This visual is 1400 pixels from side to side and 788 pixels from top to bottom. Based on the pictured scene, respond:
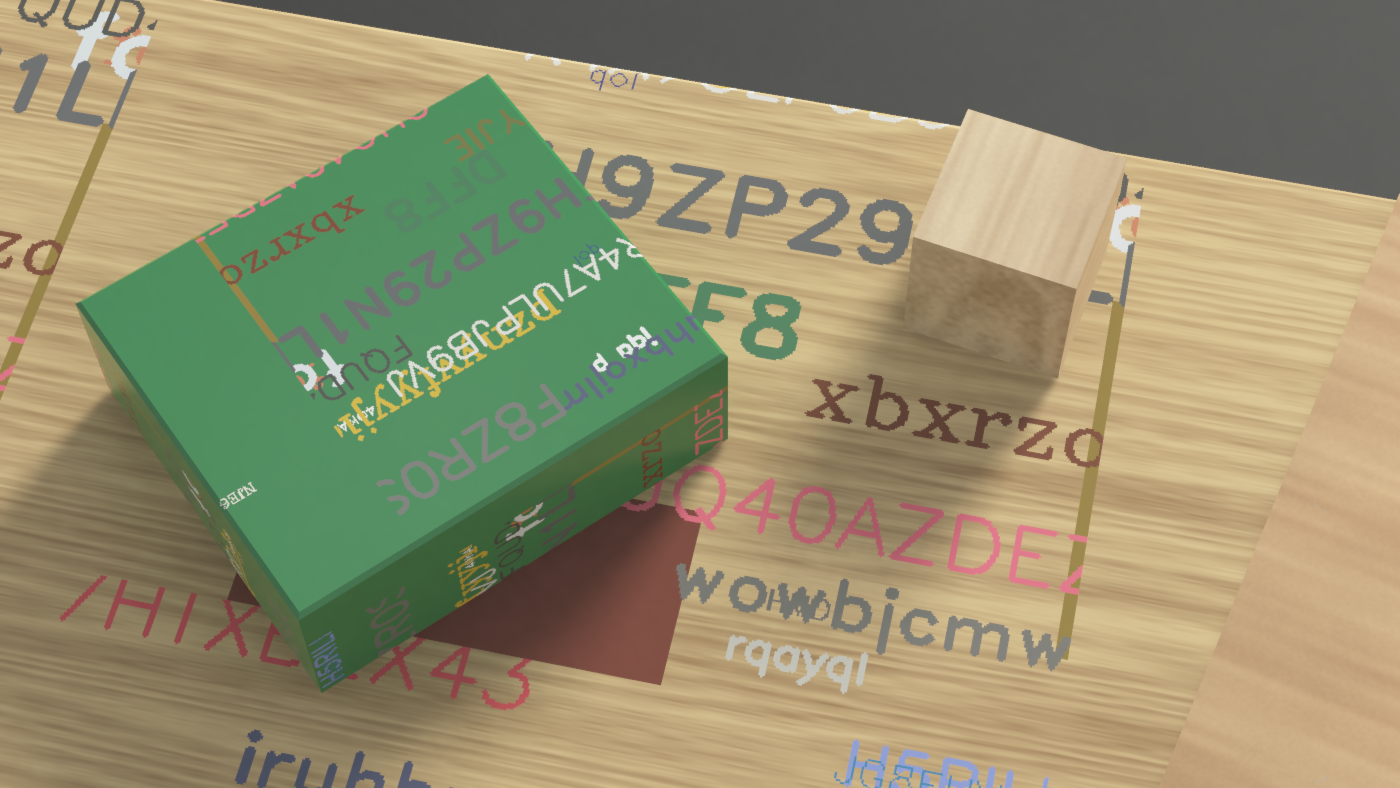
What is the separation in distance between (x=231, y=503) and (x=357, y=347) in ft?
0.111

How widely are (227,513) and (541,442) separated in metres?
0.051

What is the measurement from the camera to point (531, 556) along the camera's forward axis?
1.422ft

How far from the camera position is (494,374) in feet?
1.383

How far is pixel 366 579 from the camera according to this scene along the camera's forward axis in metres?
0.404

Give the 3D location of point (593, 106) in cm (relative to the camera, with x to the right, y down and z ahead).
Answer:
(-2.0, -5.4, 48.5)

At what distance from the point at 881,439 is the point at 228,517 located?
0.113 meters

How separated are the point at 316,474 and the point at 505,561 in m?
0.036

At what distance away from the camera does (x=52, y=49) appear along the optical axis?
0.493 m

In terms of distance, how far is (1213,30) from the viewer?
1.591 metres

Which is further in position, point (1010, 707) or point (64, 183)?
point (64, 183)

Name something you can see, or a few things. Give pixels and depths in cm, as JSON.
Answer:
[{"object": "box", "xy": [408, 376], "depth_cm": 42.1}]

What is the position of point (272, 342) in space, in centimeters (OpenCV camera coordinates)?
(-7.0, -0.8, 42.5)

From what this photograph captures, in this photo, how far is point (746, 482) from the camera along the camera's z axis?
44.3 centimetres

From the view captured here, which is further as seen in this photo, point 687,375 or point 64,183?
point 64,183

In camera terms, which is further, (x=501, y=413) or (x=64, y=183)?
(x=64, y=183)

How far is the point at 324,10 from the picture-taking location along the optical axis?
1.606 m

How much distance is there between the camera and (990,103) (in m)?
1.565
